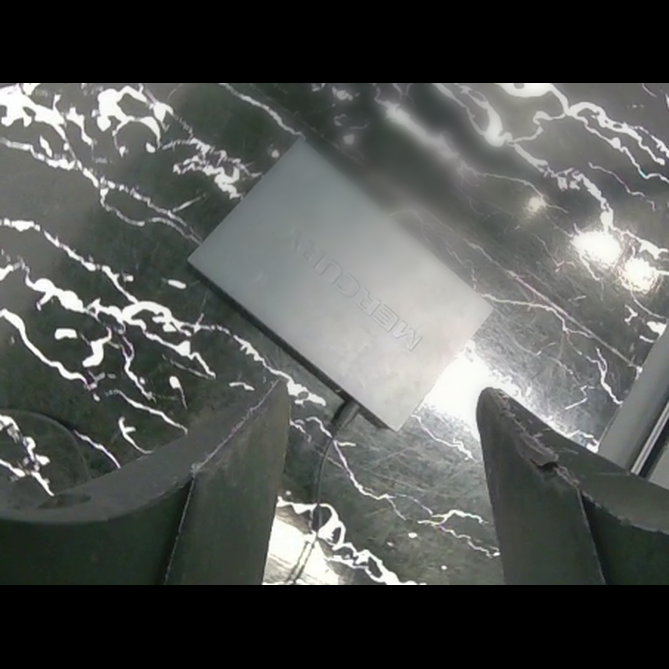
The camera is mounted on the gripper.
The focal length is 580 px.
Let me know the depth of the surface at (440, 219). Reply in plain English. Maybe 37.8 centimeters.
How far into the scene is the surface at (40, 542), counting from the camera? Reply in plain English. I'd say 5.0 centimeters.
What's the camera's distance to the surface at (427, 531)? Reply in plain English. The depth is 36.6 centimeters.
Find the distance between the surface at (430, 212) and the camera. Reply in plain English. It's about 37.7 centimeters away.
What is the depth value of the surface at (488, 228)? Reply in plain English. It's about 38.0 centimeters away.
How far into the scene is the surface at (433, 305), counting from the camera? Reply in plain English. I'd say 34.8 centimeters.
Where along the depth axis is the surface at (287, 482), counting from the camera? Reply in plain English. Its depth is about 36.0 centimeters.
